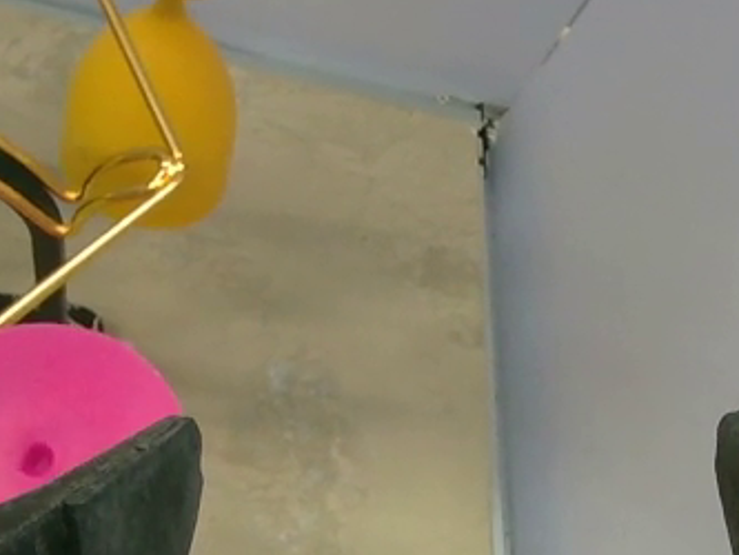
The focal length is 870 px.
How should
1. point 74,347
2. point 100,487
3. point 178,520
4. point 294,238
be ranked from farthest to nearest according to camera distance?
point 294,238
point 74,347
point 178,520
point 100,487

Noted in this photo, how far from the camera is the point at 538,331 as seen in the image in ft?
2.13

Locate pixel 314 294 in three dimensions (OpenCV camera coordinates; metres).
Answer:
(-0.038, 0.013, 0.628)

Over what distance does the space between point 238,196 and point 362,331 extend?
0.13 metres

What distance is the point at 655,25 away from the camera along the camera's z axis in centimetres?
57.8

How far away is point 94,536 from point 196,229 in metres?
0.53

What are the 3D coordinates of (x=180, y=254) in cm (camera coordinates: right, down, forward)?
(-12.7, -1.5, 61.2)

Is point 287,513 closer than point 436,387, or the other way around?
point 287,513

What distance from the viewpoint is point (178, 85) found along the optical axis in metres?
0.41

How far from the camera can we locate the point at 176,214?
46.2 cm

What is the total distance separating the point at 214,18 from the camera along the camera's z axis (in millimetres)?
702

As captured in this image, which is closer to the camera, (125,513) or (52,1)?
(125,513)

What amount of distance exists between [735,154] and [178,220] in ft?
1.00

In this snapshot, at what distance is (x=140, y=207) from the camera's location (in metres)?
0.29

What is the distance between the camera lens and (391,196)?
2.260 feet

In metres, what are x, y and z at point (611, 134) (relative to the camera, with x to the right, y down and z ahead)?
(0.171, -0.101, 0.606)

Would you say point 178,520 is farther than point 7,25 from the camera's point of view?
No

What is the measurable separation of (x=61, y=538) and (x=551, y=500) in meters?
0.52

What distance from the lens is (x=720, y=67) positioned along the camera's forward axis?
0.50 meters

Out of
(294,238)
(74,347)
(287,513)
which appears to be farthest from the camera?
(294,238)

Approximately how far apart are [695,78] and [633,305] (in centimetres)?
14.3

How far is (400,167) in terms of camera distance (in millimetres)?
706

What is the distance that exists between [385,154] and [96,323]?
0.27 m
